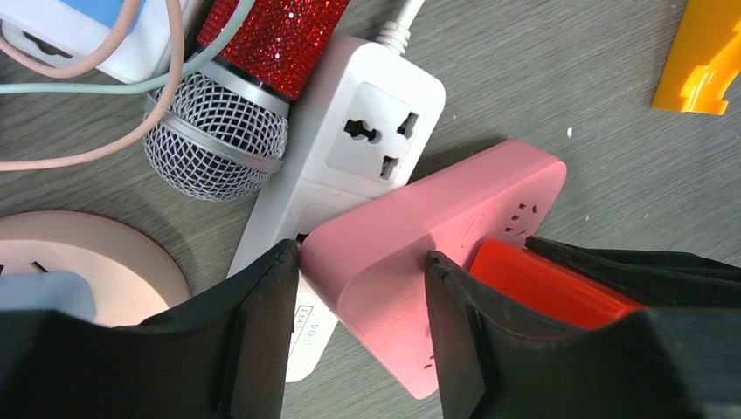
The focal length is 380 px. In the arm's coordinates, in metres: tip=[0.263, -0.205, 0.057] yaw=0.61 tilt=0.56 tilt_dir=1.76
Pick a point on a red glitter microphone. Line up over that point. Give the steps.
Red glitter microphone: at (227, 131)
Spot straight below the gripper: (362, 256)
Gap right in the image ≈ -0.045 m
Gap up in the image ≈ 0.050 m
Image right, in the arm's axes = (cos(yaw), sin(yaw)) = (cos(0.61), sin(0.61)) = (0.820, 0.573)
Image up, in the arm's axes = (-sin(yaw), cos(yaw)) = (-0.573, 0.820)
Move = gap right * image right + gap up * image up = -0.045 * (0.820, 0.573) + 0.050 * (-0.573, 0.820) = (-0.066, 0.015) m
New position = tip + move = (0.263, -0.205) + (-0.066, 0.015) = (0.197, -0.190) m
Length of the move = sqrt((-0.066)^2 + 0.015^2) = 0.068 m
Lined up before moving (within 0.02 m)? 0.068 >= 0.02, so no
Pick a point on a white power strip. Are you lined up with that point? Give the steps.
White power strip: at (349, 166)
Spot straight below the gripper: (362, 256)
Gap right in the image ≈ -0.001 m
Gap up in the image ≈ 0.034 m
Image right, in the arm's axes = (cos(yaw), sin(yaw)) = (cos(0.61), sin(0.61)) = (0.820, 0.573)
Image up, in the arm's axes = (-sin(yaw), cos(yaw)) = (-0.573, 0.820)
Move = gap right * image right + gap up * image up = -0.001 * (0.820, 0.573) + 0.034 * (-0.573, 0.820) = (-0.020, 0.027) m
New position = tip + move = (0.263, -0.205) + (-0.020, 0.027) = (0.243, -0.178) m
Length of the move = sqrt((-0.020)^2 + 0.027^2) = 0.034 m
Lined up (within 0.02 m)? 0.034 >= 0.02, so no
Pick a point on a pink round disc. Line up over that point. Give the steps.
Pink round disc: at (79, 253)
Spot straight below the gripper: (362, 256)
Gap right in the image ≈ -0.106 m
Gap up in the image ≈ 0.003 m
Image right, in the arm's axes = (cos(yaw), sin(yaw)) = (cos(0.61), sin(0.61)) = (0.820, 0.573)
Image up, in the arm's axes = (-sin(yaw), cos(yaw)) = (-0.573, 0.820)
Move = gap right * image right + gap up * image up = -0.106 * (0.820, 0.573) + 0.003 * (-0.573, 0.820) = (-0.089, -0.058) m
New position = tip + move = (0.263, -0.205) + (-0.089, -0.058) = (0.174, -0.263) m
Length of the move = sqrt((-0.089)^2 + (-0.058)^2) = 0.106 m
Lined up before moving (within 0.02 m)? 0.106 >= 0.02, so no
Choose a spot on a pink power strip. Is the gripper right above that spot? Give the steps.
Pink power strip: at (428, 236)
Spot straight below the gripper: (362, 256)
Gap right in the image ≈ 0.024 m
Gap up in the image ≈ 0.010 m
Image right, in the arm's axes = (cos(yaw), sin(yaw)) = (cos(0.61), sin(0.61)) = (0.820, 0.573)
Image up, in the arm's axes = (-sin(yaw), cos(yaw)) = (-0.573, 0.820)
Move = gap right * image right + gap up * image up = 0.024 * (0.820, 0.573) + 0.010 * (-0.573, 0.820) = (0.014, 0.022) m
New position = tip + move = (0.263, -0.205) + (0.014, 0.022) = (0.277, -0.183) m
Length of the move = sqrt(0.014^2 + 0.022^2) = 0.026 m
Lined up (within 0.02 m)? 0.026 >= 0.02, so no
